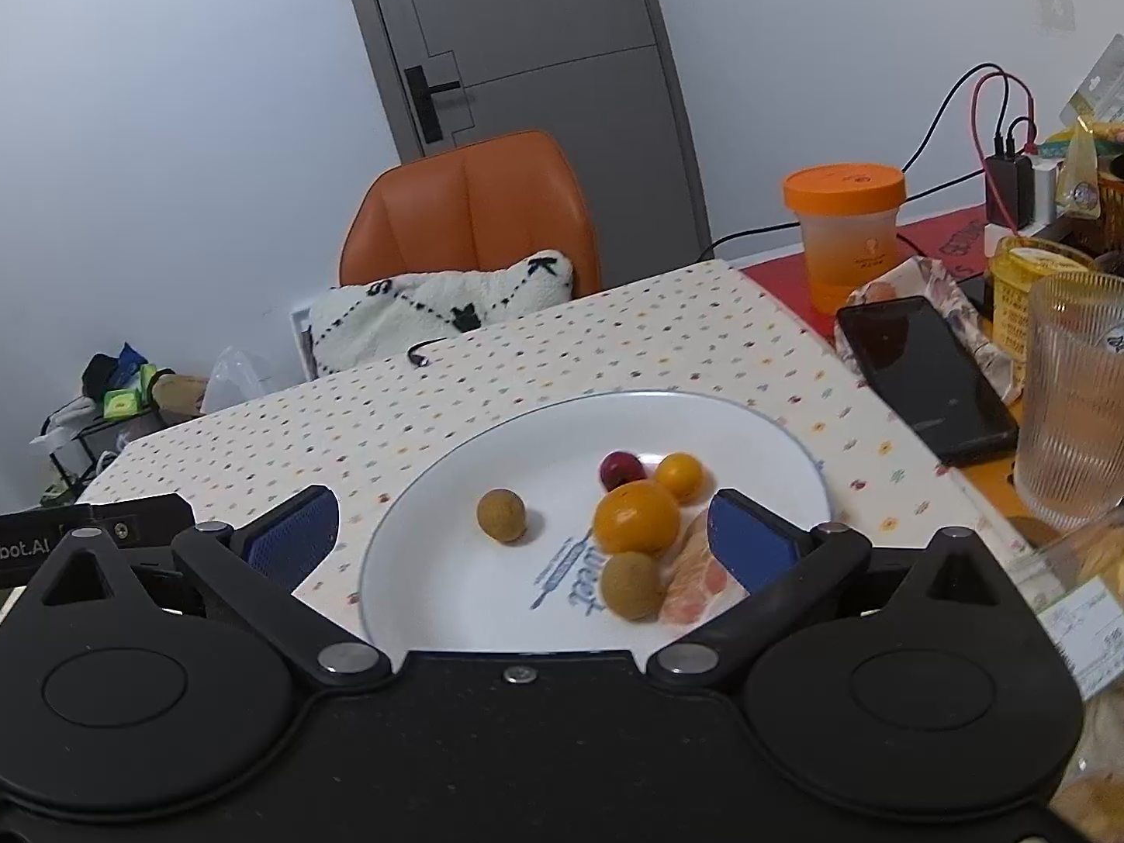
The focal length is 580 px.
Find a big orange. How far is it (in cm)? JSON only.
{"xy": [634, 517], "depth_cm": 23.6}
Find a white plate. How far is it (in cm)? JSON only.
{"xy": [440, 587], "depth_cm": 25.9}
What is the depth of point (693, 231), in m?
1.815
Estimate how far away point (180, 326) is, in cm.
173.1
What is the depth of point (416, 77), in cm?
153.8
